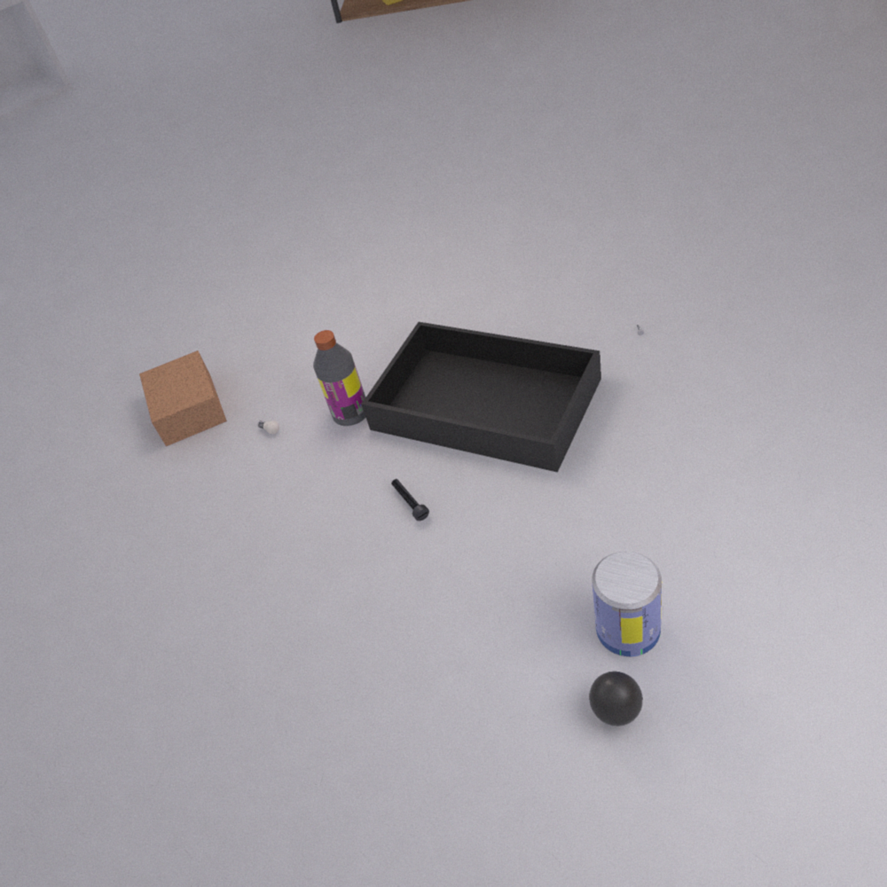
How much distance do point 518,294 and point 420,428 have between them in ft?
1.194

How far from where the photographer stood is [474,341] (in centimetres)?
133.2

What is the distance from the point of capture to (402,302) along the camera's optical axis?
1503mm

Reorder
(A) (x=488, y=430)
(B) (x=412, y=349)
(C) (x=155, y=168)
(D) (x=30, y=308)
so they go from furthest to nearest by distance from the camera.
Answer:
(C) (x=155, y=168)
(D) (x=30, y=308)
(B) (x=412, y=349)
(A) (x=488, y=430)

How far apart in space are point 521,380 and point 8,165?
1678 millimetres

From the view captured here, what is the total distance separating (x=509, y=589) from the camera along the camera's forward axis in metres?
1.054

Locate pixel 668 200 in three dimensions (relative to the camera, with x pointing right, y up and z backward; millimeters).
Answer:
(419, 453, -1574)

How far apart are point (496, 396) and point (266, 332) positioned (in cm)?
47.2

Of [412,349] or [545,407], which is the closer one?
[545,407]

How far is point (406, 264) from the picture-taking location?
1.580 m

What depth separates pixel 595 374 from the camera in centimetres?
124.6

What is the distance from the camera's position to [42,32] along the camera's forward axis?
238.8cm

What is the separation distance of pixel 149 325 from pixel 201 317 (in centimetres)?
10.4

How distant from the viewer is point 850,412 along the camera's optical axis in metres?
1.153

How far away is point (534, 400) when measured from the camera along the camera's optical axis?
127.1 centimetres

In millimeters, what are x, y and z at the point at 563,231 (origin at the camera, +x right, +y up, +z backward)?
(223, 392, -1564)

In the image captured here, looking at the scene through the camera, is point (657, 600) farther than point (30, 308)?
No
